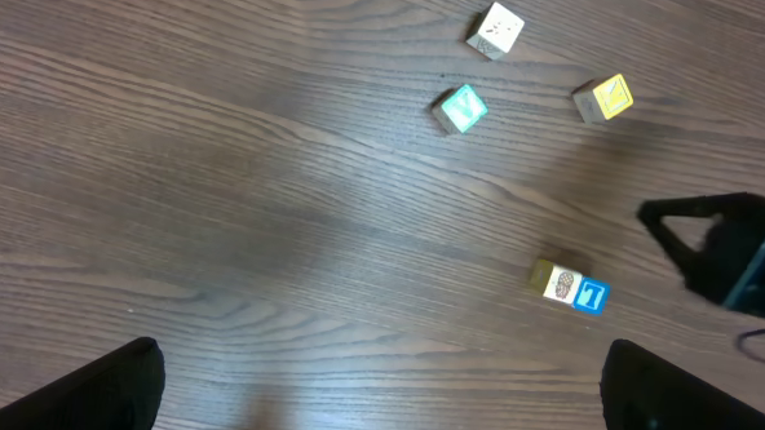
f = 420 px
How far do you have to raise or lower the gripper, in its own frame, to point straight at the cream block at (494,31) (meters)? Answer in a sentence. For the arm to point straight at the cream block at (494,31), its up/down shift in the tool frame is 0.056 meters up.
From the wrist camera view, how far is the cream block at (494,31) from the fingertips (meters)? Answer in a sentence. From the fingertips, the distance to the cream block at (494,31) comes to 0.316 meters.
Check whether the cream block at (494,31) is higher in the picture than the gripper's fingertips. Yes.
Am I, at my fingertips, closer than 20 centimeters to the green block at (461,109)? no
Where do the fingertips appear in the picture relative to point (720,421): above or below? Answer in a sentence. In the picture, the fingertips are above point (720,421).
